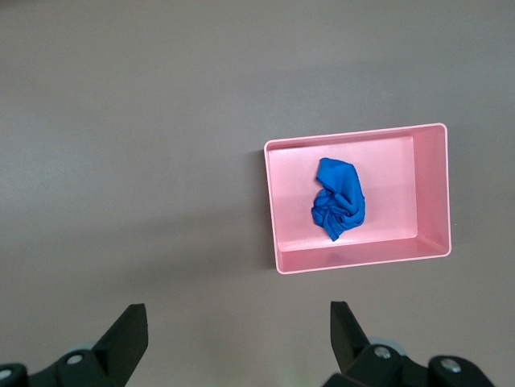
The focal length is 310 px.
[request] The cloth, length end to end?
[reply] ~15.8cm.
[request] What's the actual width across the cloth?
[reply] ~9.4cm.
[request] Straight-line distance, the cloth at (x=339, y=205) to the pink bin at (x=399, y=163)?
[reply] ~16.1cm.
